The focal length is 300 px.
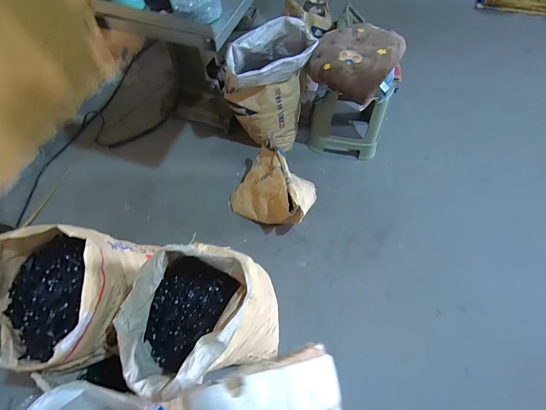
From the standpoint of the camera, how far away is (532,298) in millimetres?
1441

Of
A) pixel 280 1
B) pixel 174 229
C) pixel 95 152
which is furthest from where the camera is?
pixel 280 1

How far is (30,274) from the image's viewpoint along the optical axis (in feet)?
2.899

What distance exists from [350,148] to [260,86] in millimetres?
608

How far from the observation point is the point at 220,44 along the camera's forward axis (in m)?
0.882

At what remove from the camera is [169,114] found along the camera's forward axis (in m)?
1.773

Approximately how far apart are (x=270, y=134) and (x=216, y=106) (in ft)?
1.700

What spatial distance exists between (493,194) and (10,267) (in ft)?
7.007

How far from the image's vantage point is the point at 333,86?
1.339 metres

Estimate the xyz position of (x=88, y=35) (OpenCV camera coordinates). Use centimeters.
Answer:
(-106.6, -97.4, 172.1)

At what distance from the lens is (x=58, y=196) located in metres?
1.577

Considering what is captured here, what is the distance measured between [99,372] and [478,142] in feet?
7.282

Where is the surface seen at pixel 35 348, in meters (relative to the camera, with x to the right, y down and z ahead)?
(-0.657, 0.397, 0.824)

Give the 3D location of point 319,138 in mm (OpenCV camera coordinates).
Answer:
(252, -363, 1641)

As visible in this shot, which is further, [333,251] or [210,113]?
[210,113]

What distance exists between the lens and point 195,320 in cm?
79.8

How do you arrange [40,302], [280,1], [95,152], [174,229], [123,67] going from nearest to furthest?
[40,302], [174,229], [95,152], [123,67], [280,1]

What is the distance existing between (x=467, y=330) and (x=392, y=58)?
1.181 metres

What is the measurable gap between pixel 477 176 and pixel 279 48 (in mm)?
1311

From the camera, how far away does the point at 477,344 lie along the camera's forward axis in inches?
49.03

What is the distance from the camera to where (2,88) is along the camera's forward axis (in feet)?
4.859

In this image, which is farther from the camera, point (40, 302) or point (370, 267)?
point (370, 267)

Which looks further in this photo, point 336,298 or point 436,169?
point 436,169
